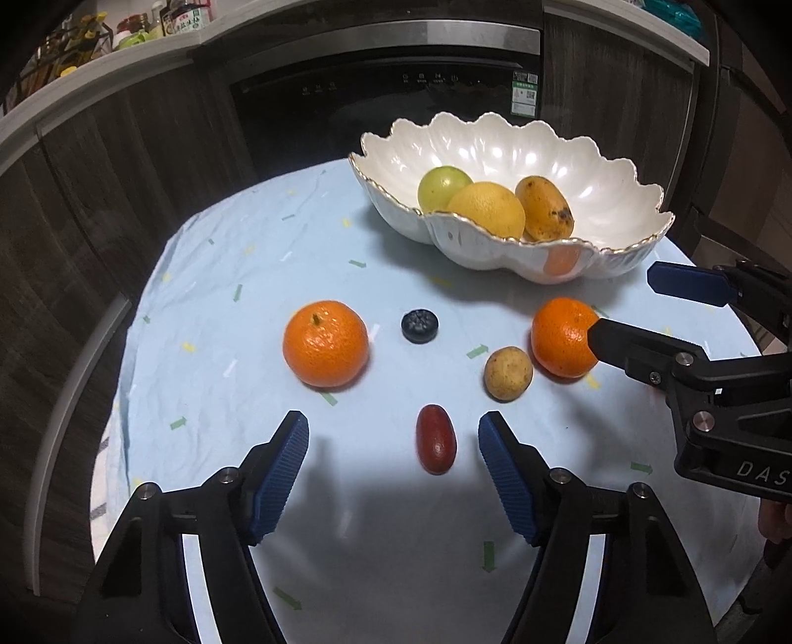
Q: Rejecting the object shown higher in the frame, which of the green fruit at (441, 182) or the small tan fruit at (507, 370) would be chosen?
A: The small tan fruit.
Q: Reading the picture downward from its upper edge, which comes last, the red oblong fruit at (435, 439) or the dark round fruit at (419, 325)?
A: The red oblong fruit.
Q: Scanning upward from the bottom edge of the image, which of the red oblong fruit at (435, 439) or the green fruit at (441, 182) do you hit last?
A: The green fruit.
